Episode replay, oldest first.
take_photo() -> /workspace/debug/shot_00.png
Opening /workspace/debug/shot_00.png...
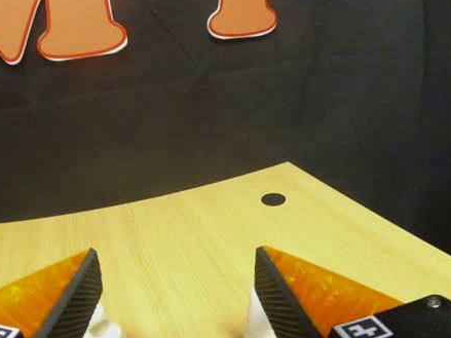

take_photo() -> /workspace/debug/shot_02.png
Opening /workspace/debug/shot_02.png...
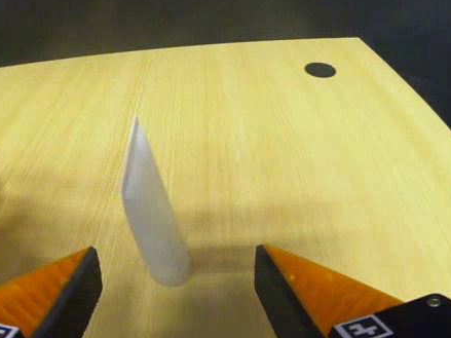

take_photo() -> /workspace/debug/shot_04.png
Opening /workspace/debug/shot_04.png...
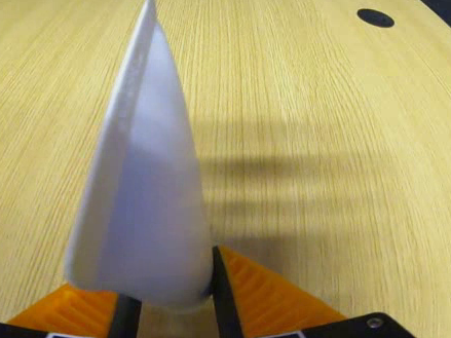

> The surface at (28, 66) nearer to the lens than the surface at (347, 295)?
no
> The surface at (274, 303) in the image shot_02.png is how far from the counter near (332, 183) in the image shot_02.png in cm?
24.9 cm
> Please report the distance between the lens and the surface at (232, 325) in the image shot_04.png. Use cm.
9.8 cm
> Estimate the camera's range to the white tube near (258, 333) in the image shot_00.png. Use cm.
33.7 cm
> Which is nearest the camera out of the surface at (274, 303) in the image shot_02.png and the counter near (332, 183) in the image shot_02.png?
the surface at (274, 303) in the image shot_02.png
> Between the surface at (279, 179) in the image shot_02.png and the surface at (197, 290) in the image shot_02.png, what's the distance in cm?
16.2 cm
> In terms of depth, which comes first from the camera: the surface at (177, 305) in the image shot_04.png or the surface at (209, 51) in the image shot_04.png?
the surface at (177, 305) in the image shot_04.png
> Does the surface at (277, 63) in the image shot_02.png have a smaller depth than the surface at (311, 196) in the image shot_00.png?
yes
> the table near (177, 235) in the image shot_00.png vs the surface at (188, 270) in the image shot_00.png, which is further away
the table near (177, 235) in the image shot_00.png
